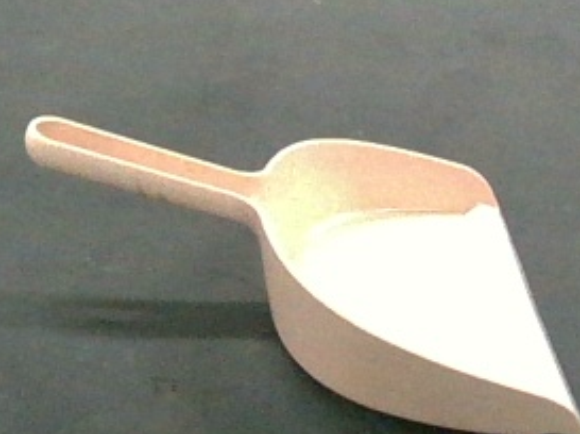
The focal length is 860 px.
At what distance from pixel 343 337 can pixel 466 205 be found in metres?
0.235

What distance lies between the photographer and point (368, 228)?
0.572m

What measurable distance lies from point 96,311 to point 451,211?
0.258 metres

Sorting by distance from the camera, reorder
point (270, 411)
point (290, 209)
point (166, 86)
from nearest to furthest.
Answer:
point (270, 411) < point (290, 209) < point (166, 86)

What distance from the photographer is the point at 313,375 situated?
0.430 m

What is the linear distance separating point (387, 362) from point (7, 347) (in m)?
0.204

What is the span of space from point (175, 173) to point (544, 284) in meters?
0.247

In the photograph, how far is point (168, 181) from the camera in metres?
0.447

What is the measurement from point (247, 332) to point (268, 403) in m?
0.058

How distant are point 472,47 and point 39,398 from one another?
0.714 m

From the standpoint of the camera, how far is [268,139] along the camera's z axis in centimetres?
71.1

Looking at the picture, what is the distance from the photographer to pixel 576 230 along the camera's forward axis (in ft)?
1.992

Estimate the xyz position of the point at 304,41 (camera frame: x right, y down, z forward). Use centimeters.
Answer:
(1.6, -19.5, 95.2)

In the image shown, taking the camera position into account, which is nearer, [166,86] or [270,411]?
[270,411]

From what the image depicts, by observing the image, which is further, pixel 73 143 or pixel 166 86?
pixel 166 86

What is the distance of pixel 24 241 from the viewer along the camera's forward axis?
0.543 m

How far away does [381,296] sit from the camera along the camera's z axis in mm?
507

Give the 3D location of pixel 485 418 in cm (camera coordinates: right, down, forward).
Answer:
(9.2, 9.5, 39.9)

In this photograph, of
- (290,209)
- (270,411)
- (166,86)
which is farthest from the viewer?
(166,86)

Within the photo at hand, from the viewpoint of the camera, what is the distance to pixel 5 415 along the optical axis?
40.5cm

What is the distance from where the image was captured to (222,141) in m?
0.702

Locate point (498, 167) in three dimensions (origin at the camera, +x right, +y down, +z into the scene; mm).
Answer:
(170, -41, 697)
